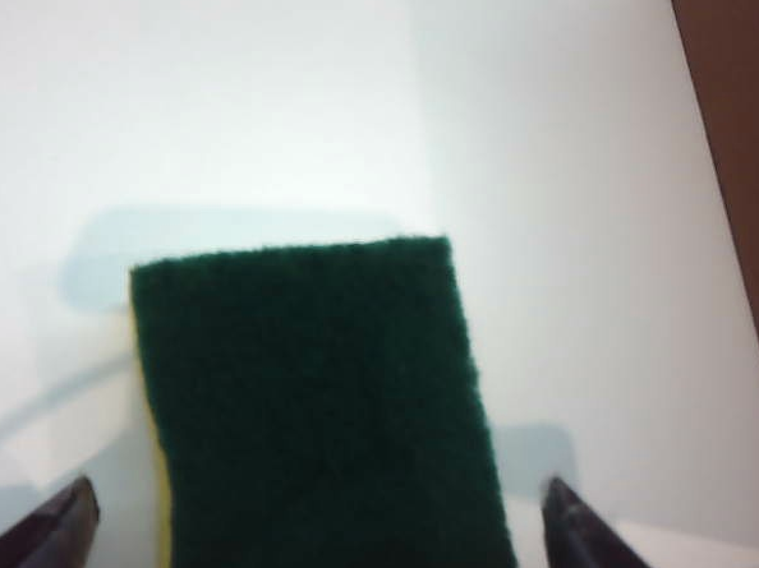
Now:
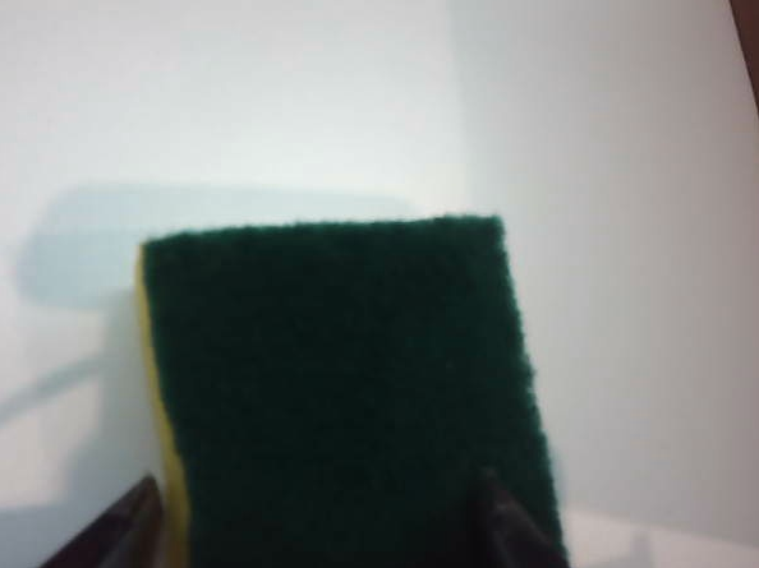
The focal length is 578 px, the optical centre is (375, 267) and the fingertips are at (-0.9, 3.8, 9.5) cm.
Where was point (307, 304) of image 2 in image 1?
[277, 317]
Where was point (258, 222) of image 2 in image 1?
[230, 248]
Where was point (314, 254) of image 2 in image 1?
[282, 274]
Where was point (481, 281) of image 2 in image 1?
[429, 294]
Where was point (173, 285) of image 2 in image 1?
[156, 305]
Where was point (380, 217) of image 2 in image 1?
[338, 240]
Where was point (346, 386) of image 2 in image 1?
[311, 385]
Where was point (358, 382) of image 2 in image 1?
[320, 382]
